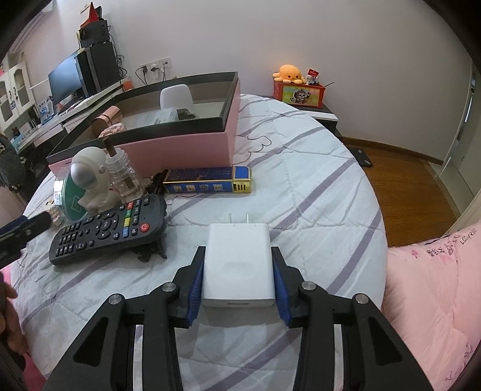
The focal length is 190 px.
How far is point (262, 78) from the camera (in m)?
1.107
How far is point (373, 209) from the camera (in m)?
0.142
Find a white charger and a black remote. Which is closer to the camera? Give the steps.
White charger: pixel (237, 262), depth: about 9.8 cm
Black remote: pixel (137, 224), depth: about 12.0 cm
Compare the depths: 9.8 < 12.0
Answer: white charger
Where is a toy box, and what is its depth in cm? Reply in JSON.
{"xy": [291, 94], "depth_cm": 101.0}
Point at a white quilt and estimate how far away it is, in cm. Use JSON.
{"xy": [316, 200], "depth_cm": 15.0}
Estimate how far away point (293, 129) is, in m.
0.228
